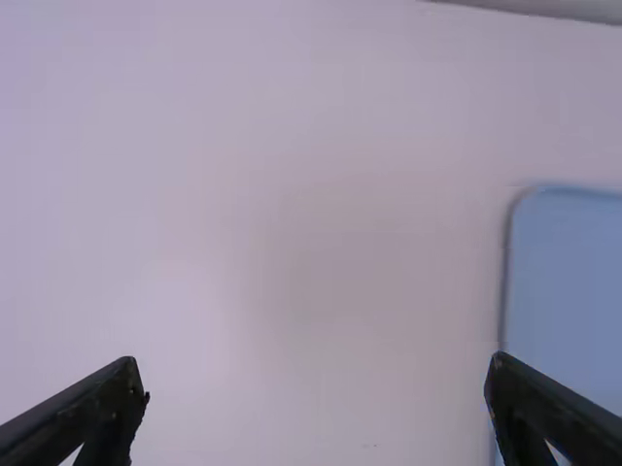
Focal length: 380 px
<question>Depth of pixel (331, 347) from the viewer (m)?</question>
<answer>0.278 m</answer>
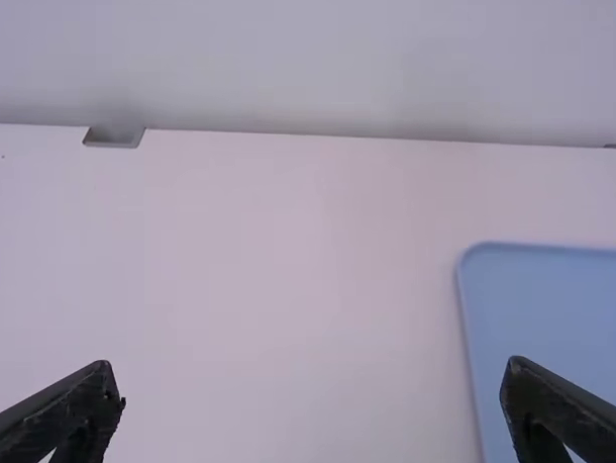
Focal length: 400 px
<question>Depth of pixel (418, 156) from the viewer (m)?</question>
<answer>0.430 m</answer>
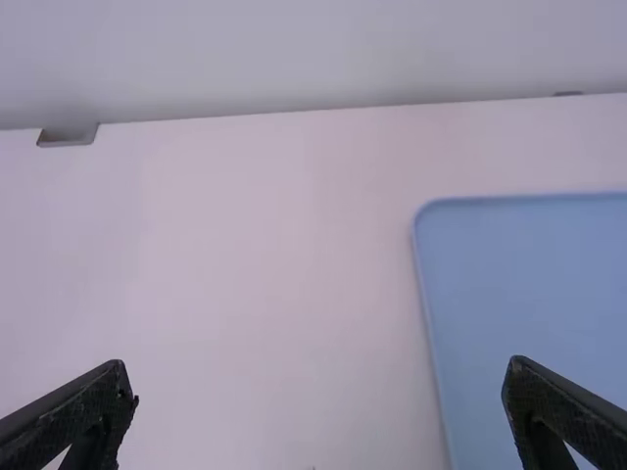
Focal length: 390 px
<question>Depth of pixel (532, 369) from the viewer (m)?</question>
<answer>0.083 m</answer>
